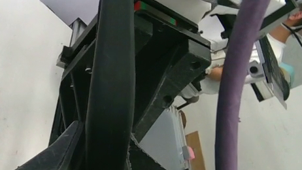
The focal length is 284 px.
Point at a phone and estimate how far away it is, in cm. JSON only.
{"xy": [111, 66], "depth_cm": 8.1}
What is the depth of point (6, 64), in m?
0.52
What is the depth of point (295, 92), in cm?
242.1
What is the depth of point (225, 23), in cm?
47.4
